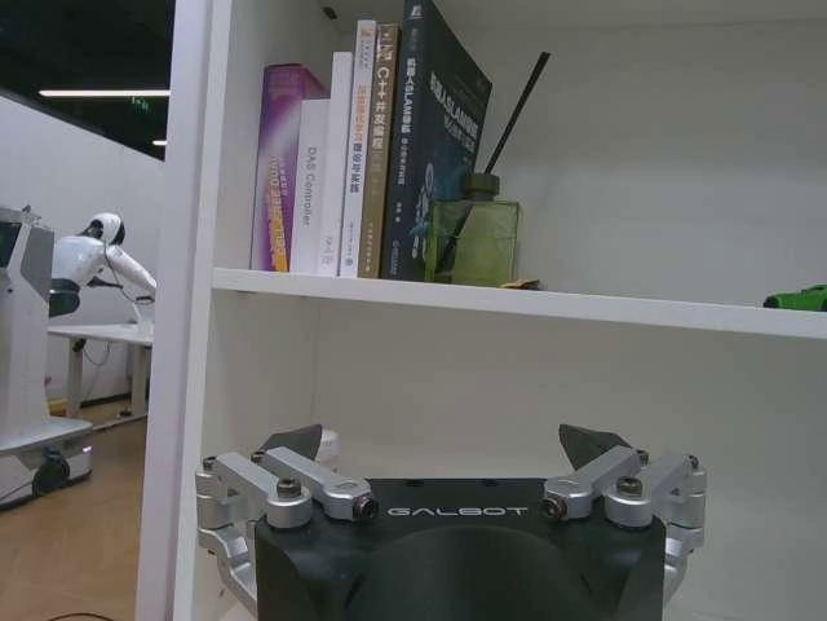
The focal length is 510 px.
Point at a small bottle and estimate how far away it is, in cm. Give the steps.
Location: (472, 232)
Endpoints: (430, 226), (515, 231)
Apparent span = √((515 - 430)² + (231 - 226)²) = 85 px
Physical span ≈ 8.4 cm
Depth = focal length · physical span / apparent span = 510 · 8.4 / 85 = 50.4 cm
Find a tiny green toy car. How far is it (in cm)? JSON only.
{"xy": [810, 298], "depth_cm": 38.9}
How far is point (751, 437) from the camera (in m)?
0.55
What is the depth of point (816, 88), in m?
0.54
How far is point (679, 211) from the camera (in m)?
0.57
